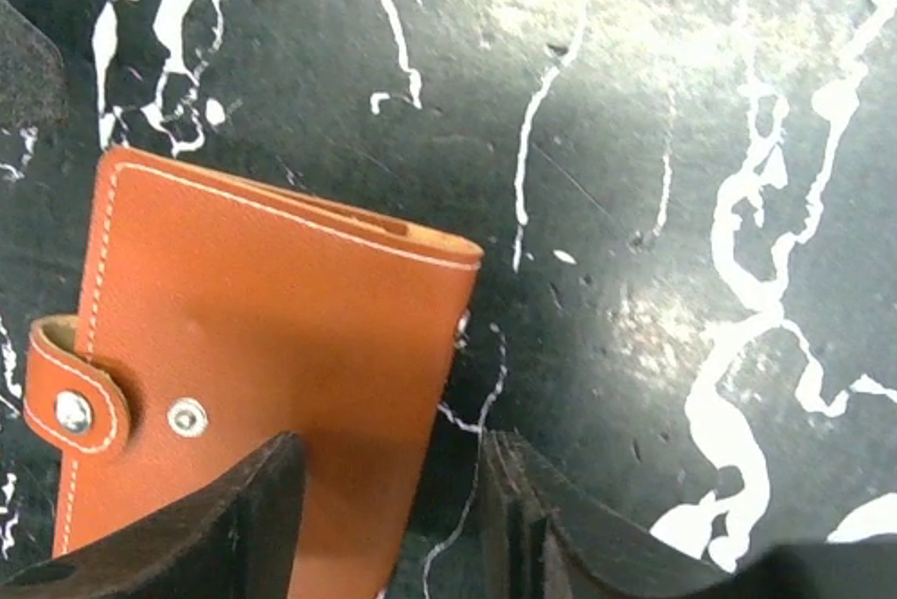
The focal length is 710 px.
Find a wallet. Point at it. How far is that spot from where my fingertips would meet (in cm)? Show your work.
Where the fingertips would meet: pixel (390, 444), depth ≈ 14.9 cm
Wallet: pixel (254, 312), depth ≈ 14.0 cm
Ahead = object depth − fingertip depth = 14.0 − 14.9 = -0.9 cm
Right of the fingertips ≈ -2.6 cm
Down from the fingertips ≈ -2.7 cm
Total distance = √(ahead² + right² + down²) = √((-0.9)² + (-2.6)² + (-2.7)²) = 3.9 cm
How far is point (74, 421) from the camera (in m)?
0.146
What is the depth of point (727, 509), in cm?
16.3
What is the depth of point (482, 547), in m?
0.174
